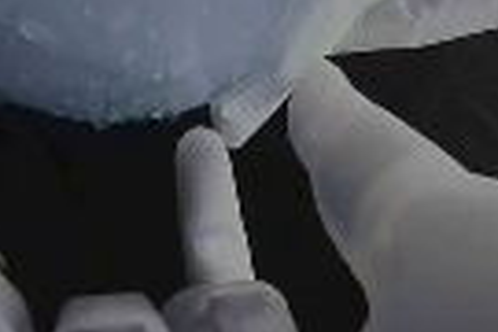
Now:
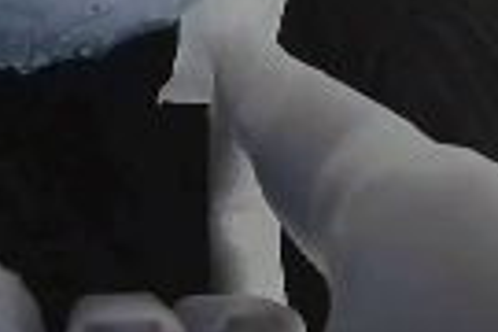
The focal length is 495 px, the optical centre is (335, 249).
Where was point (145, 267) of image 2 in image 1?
out of view
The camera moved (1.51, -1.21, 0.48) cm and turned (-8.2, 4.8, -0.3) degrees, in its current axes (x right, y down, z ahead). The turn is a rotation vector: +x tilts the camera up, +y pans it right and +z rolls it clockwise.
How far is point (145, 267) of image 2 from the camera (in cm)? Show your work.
Same point in image 1: out of view, so can't triangulate
Depth: about 64.1 cm
